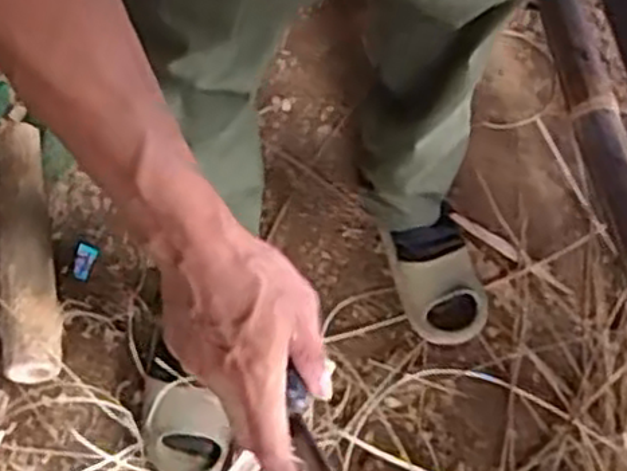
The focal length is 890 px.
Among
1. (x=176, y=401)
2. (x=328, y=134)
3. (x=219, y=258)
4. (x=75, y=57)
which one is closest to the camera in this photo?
(x=75, y=57)

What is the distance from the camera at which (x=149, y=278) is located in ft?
4.024

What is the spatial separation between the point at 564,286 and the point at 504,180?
7.15 inches

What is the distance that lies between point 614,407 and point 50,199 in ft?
2.608

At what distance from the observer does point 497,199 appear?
1341 millimetres

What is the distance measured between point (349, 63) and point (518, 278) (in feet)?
1.394

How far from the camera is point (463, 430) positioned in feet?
3.855

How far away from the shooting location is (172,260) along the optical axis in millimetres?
480

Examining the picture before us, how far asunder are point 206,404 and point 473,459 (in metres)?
0.334

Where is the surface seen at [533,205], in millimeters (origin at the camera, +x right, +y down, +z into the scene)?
(312, -45, 1326)

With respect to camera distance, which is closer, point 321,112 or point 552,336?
point 552,336

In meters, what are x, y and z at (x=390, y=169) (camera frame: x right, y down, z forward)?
(0.087, -0.077, 1.048)

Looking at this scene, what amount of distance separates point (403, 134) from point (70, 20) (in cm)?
59.4

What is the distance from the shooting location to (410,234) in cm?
124.2

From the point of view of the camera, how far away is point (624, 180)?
3.980 feet

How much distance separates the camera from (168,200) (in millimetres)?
461

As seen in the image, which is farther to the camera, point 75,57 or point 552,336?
point 552,336

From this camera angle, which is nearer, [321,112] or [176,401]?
[176,401]

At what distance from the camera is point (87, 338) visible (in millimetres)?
1161

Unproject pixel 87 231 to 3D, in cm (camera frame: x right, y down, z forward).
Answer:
(-32.1, -0.5, 124.9)

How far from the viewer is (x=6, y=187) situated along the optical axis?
1207 millimetres

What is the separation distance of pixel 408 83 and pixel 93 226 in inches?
21.21

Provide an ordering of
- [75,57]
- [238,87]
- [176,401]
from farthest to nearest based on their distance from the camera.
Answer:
[176,401], [238,87], [75,57]
